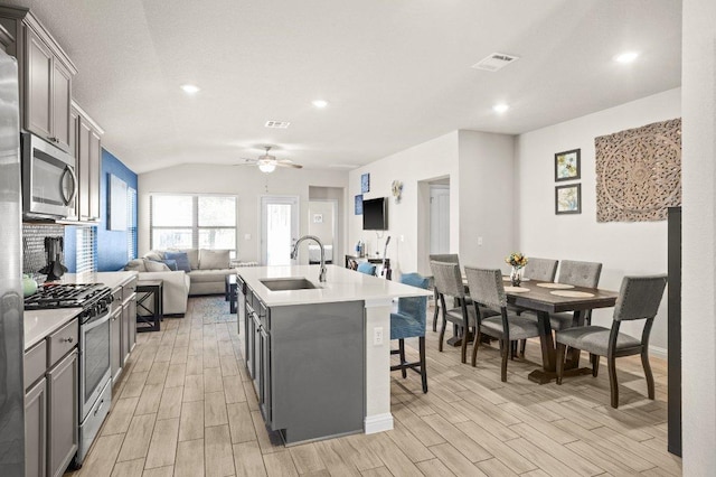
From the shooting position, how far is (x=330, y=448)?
2.56 m

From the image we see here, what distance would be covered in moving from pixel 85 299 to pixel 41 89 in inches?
48.3

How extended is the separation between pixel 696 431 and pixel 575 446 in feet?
2.55

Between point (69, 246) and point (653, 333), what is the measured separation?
6.09 meters

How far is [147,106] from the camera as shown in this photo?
454 cm

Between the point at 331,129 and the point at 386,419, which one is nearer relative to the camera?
the point at 386,419

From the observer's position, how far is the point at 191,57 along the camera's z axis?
11.2ft

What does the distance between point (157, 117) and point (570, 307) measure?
4.74 metres

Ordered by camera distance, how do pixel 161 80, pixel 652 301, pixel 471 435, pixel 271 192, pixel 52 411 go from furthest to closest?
pixel 271 192 > pixel 161 80 > pixel 652 301 > pixel 471 435 > pixel 52 411

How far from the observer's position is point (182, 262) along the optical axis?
8.12m

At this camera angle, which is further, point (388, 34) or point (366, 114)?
point (366, 114)

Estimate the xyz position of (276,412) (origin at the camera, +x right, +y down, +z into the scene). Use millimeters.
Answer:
(-485, 1040, 2555)

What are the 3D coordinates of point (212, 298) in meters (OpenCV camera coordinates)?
(-2.75, 1.13, 8.06)

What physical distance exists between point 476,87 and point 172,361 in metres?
4.04

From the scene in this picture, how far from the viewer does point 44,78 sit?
2.46m

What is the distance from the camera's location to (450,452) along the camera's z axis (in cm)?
251

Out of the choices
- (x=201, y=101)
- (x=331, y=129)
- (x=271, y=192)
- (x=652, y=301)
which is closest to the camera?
(x=652, y=301)

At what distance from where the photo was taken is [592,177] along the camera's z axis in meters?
5.04

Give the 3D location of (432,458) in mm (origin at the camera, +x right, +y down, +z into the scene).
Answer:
(426, 1258, 2445)

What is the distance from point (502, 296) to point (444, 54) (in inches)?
79.8

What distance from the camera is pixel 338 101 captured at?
4.64 meters

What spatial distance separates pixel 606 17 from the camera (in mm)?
2807

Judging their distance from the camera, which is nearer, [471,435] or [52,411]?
[52,411]
